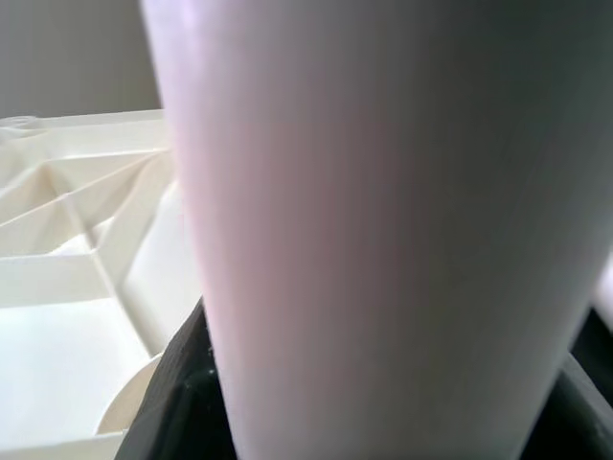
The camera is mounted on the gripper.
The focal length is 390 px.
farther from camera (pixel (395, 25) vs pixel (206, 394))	Pixel (206, 394).
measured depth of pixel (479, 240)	4.6 centimeters.
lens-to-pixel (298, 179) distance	4.5 centimeters.
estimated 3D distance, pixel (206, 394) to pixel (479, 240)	4.7 centimeters.
